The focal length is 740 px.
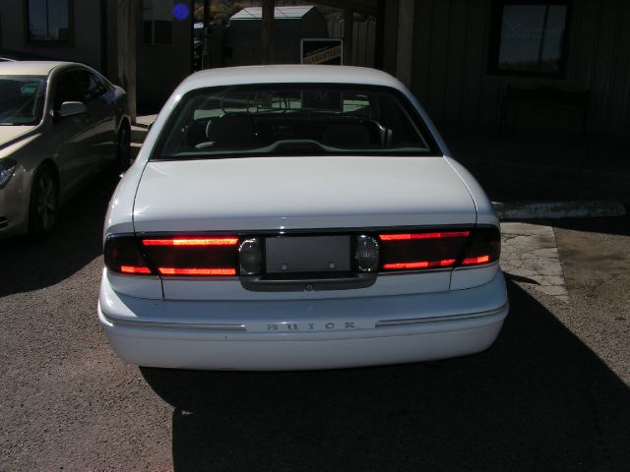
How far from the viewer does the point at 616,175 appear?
25.7 feet

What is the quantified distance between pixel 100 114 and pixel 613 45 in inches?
300

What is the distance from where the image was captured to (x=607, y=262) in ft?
19.1

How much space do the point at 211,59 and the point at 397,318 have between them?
62.9 feet

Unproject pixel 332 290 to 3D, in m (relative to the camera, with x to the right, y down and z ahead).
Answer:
(0.07, 0.22, 3.00)

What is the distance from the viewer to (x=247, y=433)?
3.32 metres

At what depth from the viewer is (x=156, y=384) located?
3781mm

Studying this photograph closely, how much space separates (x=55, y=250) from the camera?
6043 mm

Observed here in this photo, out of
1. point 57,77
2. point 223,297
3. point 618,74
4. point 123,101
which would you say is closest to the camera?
point 223,297

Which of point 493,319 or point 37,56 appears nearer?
point 493,319

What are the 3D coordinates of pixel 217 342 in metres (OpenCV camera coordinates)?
(-0.39, 0.42, 2.92)

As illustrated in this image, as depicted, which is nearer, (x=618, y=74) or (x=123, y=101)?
(x=123, y=101)

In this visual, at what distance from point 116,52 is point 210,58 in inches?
213

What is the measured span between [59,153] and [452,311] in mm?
4605

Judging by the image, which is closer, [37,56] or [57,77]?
[57,77]

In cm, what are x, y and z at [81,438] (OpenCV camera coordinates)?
(-103, 89, 326)

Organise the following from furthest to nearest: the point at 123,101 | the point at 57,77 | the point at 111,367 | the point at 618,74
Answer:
the point at 618,74, the point at 123,101, the point at 57,77, the point at 111,367

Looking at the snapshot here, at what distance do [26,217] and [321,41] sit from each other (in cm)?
554

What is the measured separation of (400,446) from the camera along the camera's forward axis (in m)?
3.20

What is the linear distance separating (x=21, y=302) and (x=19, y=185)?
1279mm

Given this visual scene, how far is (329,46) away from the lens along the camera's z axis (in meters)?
10.2

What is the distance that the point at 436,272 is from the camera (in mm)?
3068

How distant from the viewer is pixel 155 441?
3.24 m
